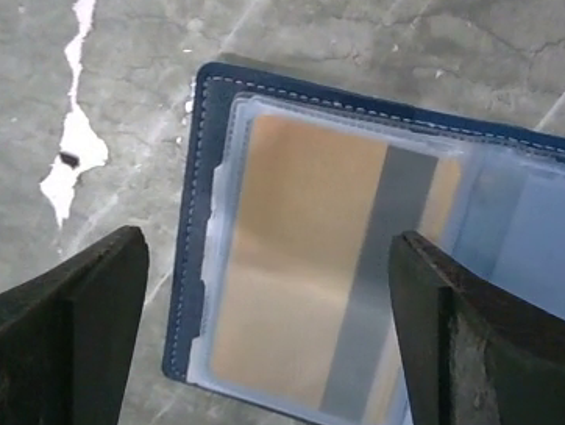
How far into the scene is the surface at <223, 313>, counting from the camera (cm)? 19.3
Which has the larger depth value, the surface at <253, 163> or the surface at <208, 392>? surface at <208, 392>
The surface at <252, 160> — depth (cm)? 17.2
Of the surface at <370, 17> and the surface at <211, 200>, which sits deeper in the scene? surface at <211, 200>
